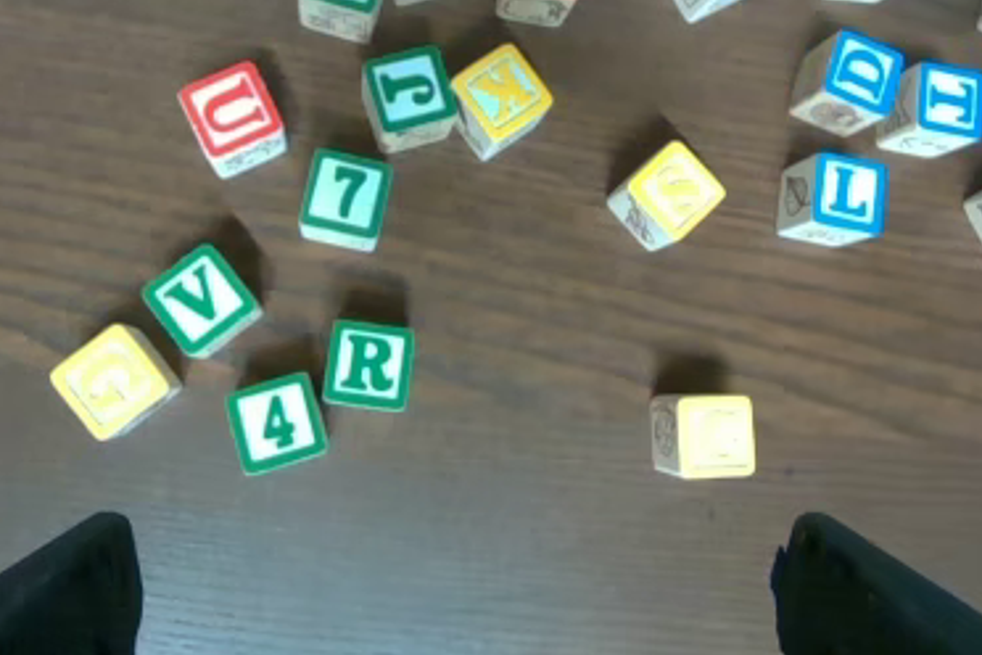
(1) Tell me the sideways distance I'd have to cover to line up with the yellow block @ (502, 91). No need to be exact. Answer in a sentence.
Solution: Measured sideways from the fingers, the position of the yellow block @ (502, 91) is 2 cm right.
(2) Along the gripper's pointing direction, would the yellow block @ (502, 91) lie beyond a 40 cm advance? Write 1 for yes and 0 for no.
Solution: 0
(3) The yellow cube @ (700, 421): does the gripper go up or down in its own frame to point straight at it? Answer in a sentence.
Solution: In the end effector's frame, pointing straight at the yellow cube @ (700, 421) requires the gripper to move down.
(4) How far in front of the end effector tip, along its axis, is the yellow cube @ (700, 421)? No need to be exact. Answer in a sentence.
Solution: Projected onto the approach axis, the distance from the fingertips to the yellow cube @ (700, 421) comes to 19 cm.
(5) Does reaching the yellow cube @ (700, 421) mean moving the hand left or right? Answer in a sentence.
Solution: To line up with the yellow cube @ (700, 421), the gripper must shift right.
